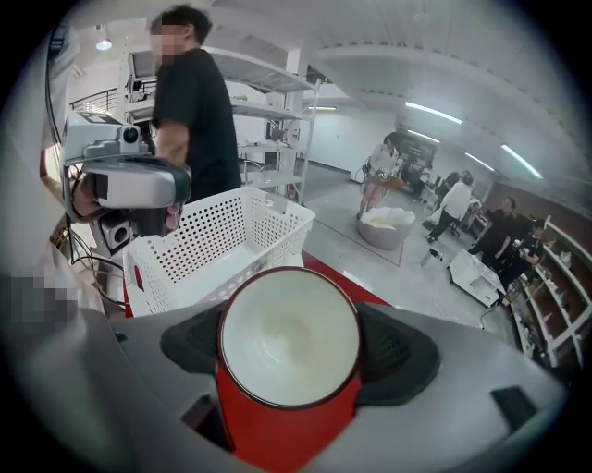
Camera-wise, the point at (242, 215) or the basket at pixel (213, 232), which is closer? The basket at pixel (213, 232) is nearer.
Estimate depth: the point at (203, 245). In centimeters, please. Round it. About 35 cm.
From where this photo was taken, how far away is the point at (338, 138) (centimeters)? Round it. Its depth is about 467 cm.
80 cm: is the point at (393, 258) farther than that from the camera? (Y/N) Y
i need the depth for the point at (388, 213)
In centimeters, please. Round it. Depth: 203 cm.
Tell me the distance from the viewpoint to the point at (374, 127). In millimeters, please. Roughly 3740 mm.
